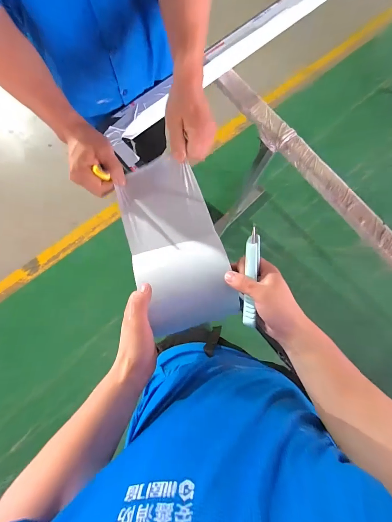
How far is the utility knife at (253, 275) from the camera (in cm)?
39.1
